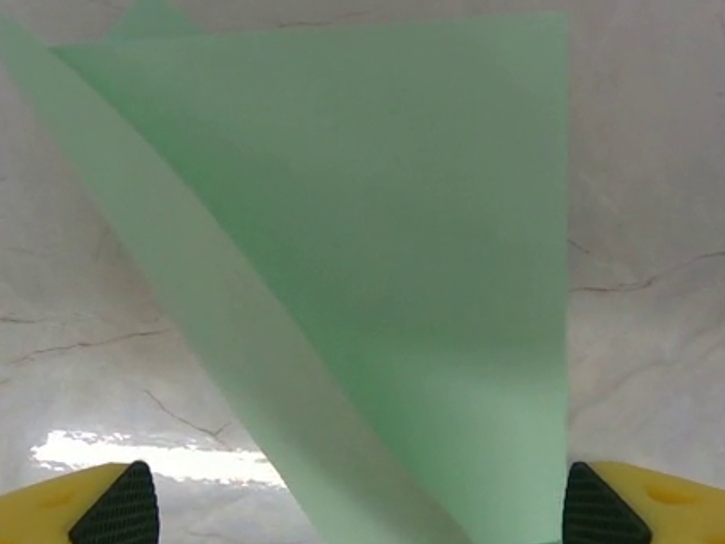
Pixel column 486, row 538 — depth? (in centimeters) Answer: That's 14.9 cm.
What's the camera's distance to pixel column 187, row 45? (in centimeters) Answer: It's 11.7 cm away.
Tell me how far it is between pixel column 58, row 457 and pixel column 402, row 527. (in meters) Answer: Best guess: 0.072 m.
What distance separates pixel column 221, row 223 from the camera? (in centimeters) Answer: Looks like 12.6 cm.
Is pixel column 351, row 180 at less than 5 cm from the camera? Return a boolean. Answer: false
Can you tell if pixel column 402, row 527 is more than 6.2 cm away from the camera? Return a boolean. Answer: true
